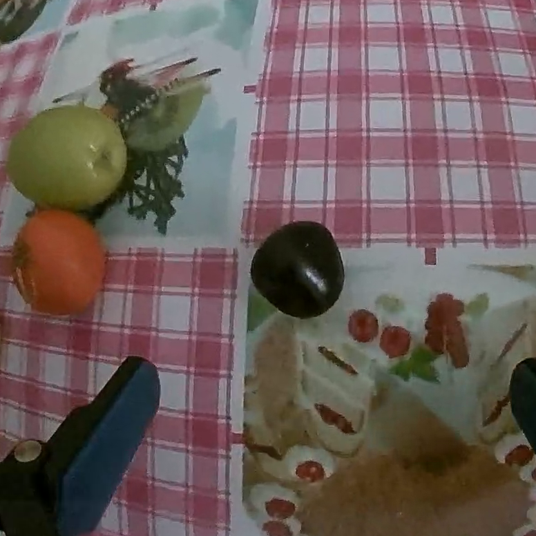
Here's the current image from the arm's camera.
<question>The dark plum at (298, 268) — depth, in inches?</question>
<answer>4.4 in</answer>
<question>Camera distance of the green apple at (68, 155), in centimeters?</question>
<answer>12.1 cm</answer>
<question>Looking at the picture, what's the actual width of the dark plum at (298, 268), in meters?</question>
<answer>0.026 m</answer>
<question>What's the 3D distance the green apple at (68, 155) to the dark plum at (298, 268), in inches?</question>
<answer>3.5 in</answer>
